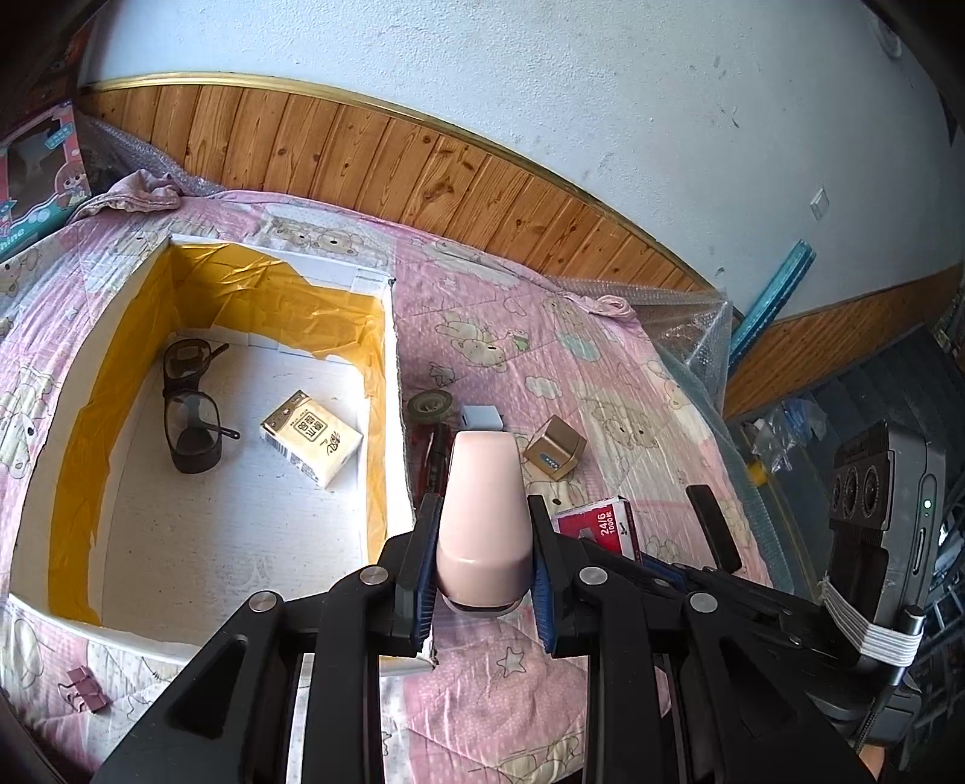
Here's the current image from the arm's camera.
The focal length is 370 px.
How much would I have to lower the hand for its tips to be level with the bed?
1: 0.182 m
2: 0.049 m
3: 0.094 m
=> 1
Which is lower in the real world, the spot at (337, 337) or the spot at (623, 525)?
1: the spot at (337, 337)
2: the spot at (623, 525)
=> 1
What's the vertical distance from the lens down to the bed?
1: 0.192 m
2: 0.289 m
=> 2
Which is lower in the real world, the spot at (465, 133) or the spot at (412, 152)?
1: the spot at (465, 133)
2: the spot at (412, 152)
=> 2
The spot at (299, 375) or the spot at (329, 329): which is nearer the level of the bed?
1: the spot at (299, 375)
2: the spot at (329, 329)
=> 1
